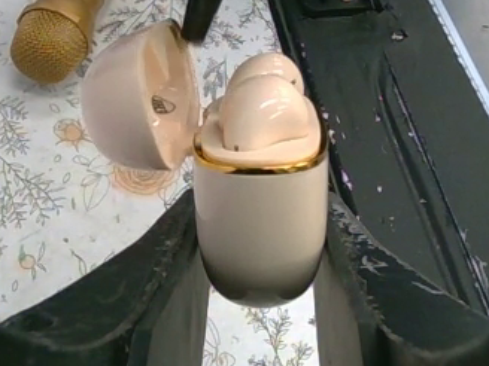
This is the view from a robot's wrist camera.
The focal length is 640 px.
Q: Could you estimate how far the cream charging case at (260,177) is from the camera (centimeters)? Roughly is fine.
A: Approximately 10 cm
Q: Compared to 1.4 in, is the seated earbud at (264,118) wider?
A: No
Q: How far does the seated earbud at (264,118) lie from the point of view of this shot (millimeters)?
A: Approximately 102 mm
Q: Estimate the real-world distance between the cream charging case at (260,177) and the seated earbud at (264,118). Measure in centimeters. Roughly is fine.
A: Approximately 1 cm
